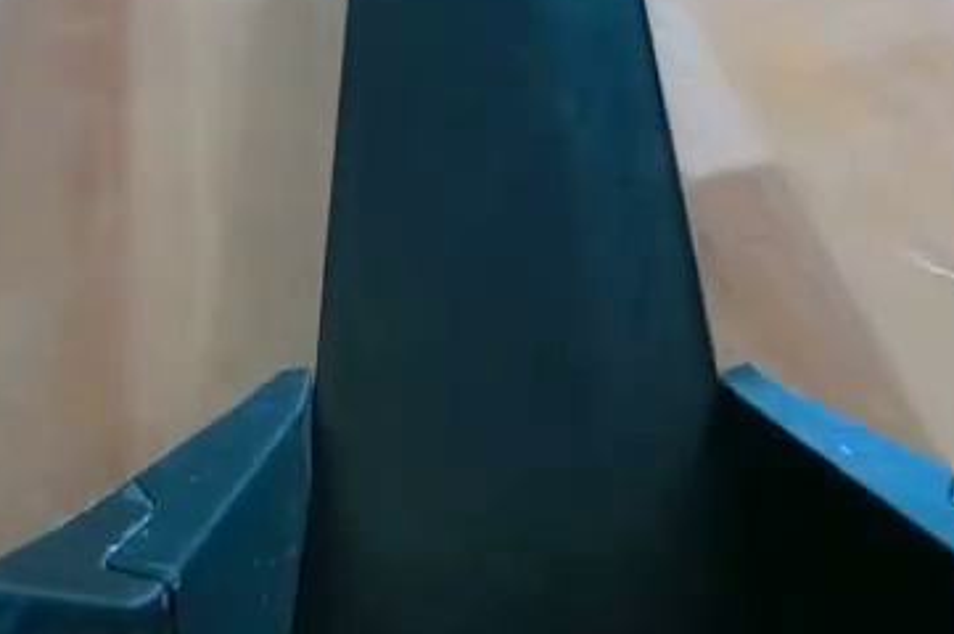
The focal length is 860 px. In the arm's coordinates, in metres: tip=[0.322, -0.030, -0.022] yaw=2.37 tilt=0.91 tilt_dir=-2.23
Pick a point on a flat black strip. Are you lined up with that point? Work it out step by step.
Flat black strip: at (498, 106)
Where the gripper would land, going straight down: (526, 413)
Gap right in the picture ≈ -0.001 m
Gap up in the picture ≈ 0.034 m
Picture right, in the arm's axes = (cos(yaw), sin(yaw)) = (cos(2.37), sin(2.37)) = (-0.717, 0.697)
Picture up, in the arm's axes = (-sin(yaw), cos(yaw)) = (-0.697, -0.717)
Move = gap right × picture right + gap up × picture up = -0.001 × (-0.717, 0.697) + 0.034 × (-0.697, -0.717) = (-0.023, -0.025) m
Target = tip + move = (0.322, -0.030) + (-0.023, -0.025) = (0.299, -0.055) m
Length of the move = √((-0.023)² + (-0.025)²) = 0.034 m
Lined up (within 0.02 m)? 0.034 ≥ 0.02, so no
